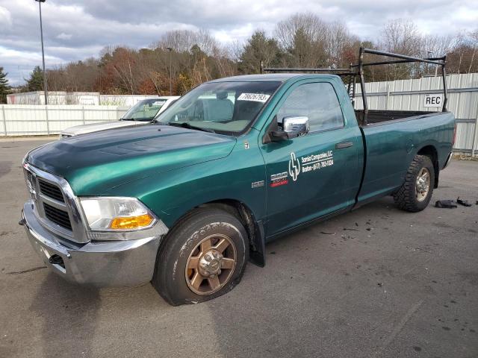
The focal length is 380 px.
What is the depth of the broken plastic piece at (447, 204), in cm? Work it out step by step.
Opposite edges: (434, 204), (457, 204)
Actual size ≈ 35.6 cm
Size in the image = 457 - 434 = 23 px
Depth = focal length · actual size / size in the image = 380 · 35.6 / 23 = 588.2 cm
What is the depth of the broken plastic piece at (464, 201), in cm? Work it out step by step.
Opposite edges: (456, 199), (471, 205)
Actual size ≈ 27.0 cm
Size in the image = √((471 - 456)² + (205 - 199)²) = 16 px
Depth = focal length · actual size / size in the image = 380 · 27.0 / 16 = 641.2 cm
